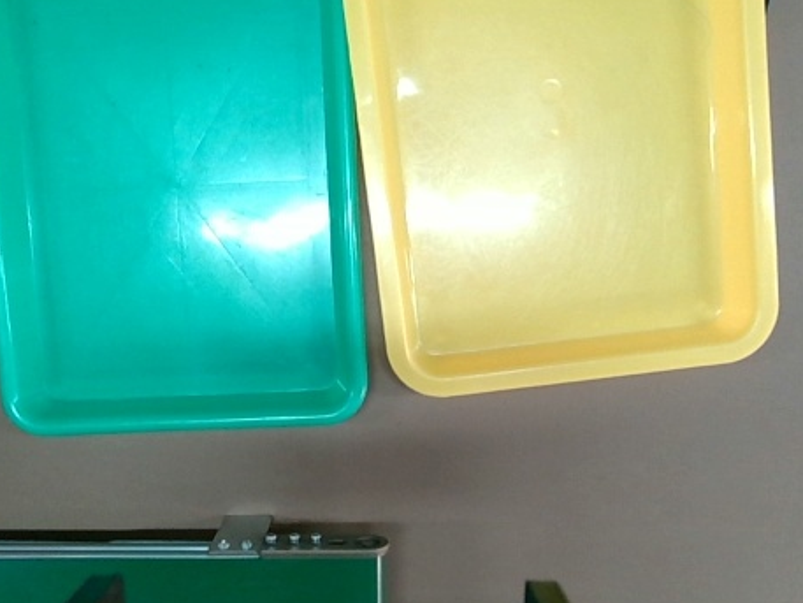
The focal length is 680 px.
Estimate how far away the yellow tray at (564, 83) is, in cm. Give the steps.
Actual size ≈ 26.3 cm
Opposite edges: (364, 161), (768, 142)
Size in the image = √((768 - 364)² + (161 - 142)²) = 404 px
Depth = focal length × actual size / size in the image = 680 × 26.3 / 404 = 44.3 cm
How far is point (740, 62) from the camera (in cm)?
43.7
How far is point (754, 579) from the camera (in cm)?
50.5
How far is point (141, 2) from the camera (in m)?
0.459
